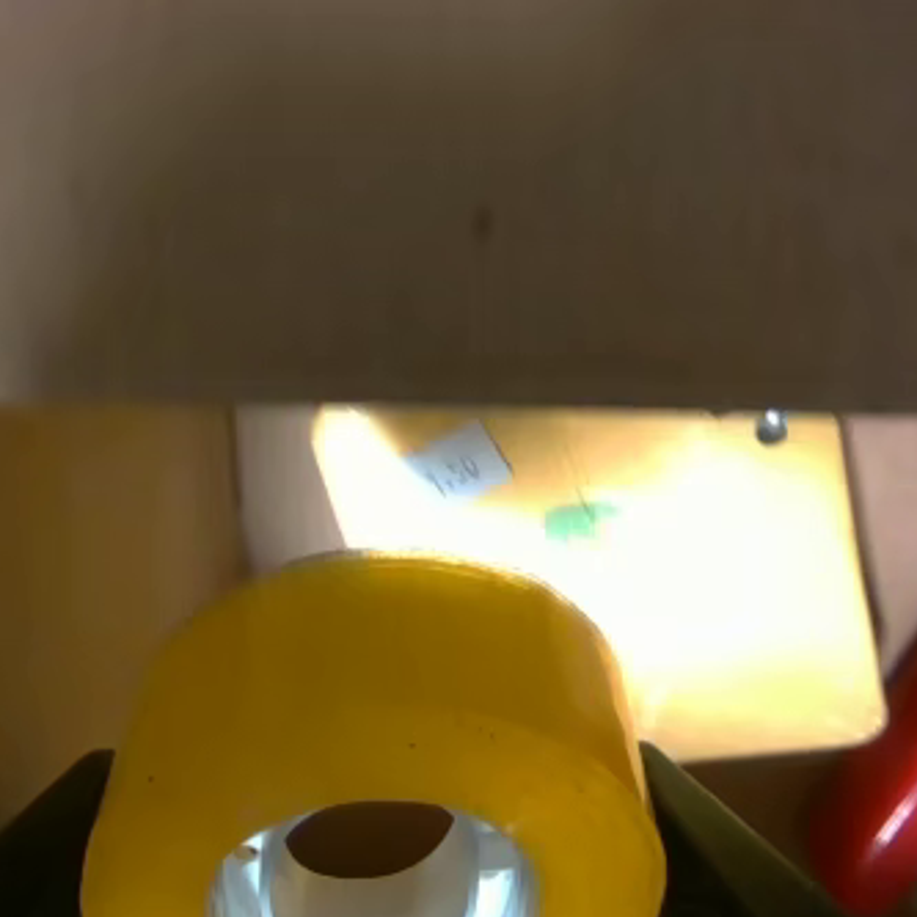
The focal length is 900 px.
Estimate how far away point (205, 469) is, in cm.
15.0
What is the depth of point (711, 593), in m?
0.144
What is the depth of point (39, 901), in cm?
6.5
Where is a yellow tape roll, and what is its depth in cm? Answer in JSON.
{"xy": [389, 678], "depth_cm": 6.3}
